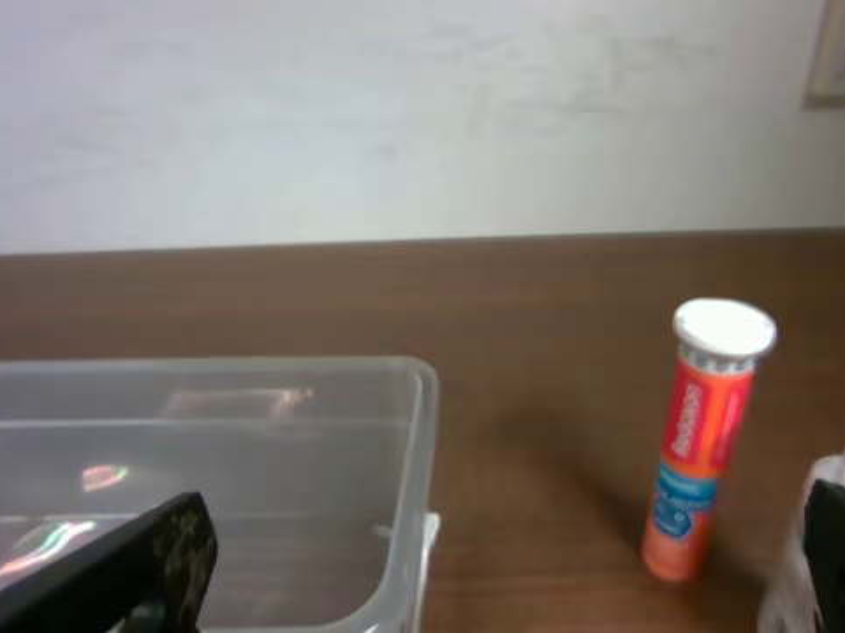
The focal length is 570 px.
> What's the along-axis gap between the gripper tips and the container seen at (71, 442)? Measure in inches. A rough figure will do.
6 inches
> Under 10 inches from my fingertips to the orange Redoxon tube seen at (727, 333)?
yes
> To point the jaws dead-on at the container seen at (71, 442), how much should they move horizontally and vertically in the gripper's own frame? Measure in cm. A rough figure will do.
20 centimetres to the left / 10 centimetres down
